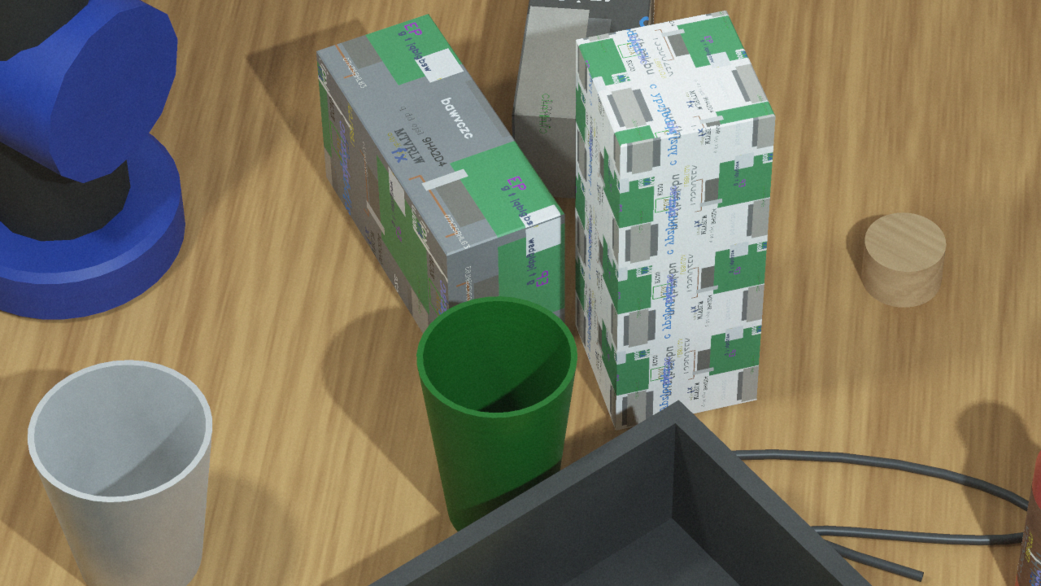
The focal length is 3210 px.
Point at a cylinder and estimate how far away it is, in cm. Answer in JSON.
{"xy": [903, 260], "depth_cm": 164.4}
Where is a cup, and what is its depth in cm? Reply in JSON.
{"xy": [124, 455], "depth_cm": 154.7}
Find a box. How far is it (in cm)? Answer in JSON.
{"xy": [435, 175], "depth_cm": 159.4}
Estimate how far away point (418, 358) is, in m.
1.490
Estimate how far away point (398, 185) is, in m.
1.597
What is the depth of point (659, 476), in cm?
153.2
